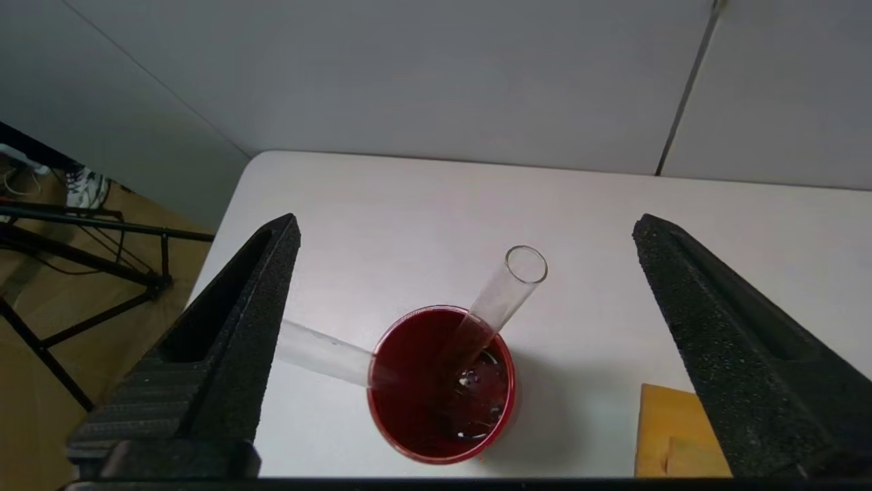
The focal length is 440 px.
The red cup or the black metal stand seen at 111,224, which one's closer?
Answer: the red cup
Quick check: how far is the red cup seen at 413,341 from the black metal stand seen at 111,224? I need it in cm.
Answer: approximately 117.7 centimetres
